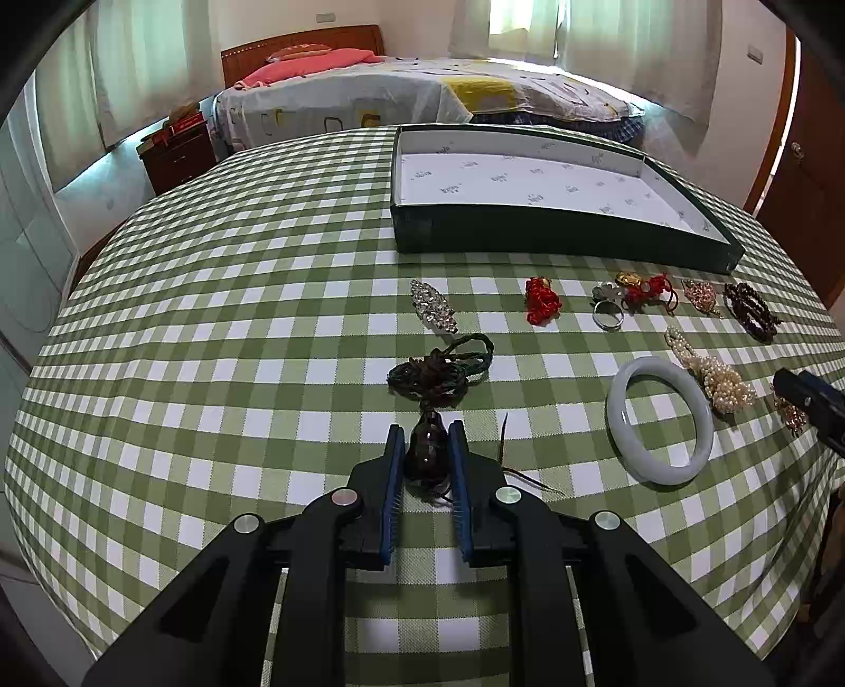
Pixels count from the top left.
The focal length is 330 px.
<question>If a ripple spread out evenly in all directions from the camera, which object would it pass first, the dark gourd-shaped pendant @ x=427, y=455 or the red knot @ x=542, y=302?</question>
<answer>The dark gourd-shaped pendant.</answer>
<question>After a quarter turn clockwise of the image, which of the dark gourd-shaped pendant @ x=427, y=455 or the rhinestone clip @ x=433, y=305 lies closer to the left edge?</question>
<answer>The dark gourd-shaped pendant.</answer>
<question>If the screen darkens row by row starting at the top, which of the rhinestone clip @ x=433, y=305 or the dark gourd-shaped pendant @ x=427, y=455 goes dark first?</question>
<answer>The rhinestone clip.</answer>
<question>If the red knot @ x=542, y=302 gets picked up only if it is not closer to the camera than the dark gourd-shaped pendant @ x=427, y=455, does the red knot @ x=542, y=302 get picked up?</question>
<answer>Yes.</answer>
